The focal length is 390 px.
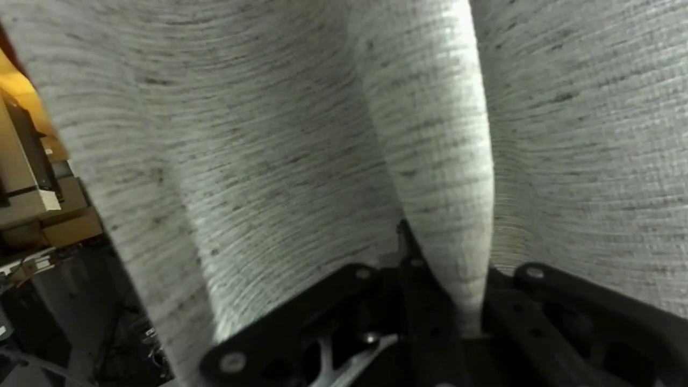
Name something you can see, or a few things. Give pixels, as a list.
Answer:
- curtain (446, 177)

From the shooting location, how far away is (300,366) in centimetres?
8.8

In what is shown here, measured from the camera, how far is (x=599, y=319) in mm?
103

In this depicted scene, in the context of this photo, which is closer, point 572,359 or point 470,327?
point 572,359

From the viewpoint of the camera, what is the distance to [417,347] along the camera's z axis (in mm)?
82

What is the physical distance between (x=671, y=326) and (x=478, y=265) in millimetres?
46

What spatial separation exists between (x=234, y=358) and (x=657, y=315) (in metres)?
0.104

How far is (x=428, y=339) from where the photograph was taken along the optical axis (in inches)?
3.36

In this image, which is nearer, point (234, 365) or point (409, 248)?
point (234, 365)

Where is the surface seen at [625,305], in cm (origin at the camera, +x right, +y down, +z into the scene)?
(7.3, 2.9, 10.4)

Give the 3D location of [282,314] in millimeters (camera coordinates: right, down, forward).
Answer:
(-16, 31, 101)

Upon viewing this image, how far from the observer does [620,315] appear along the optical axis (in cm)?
10.0

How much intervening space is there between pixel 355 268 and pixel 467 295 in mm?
34

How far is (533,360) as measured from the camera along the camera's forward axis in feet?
0.256

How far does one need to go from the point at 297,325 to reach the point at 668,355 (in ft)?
0.281

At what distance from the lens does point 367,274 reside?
0.391 feet

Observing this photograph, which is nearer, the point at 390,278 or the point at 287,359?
the point at 287,359

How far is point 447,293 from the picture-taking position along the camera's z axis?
0.342 feet
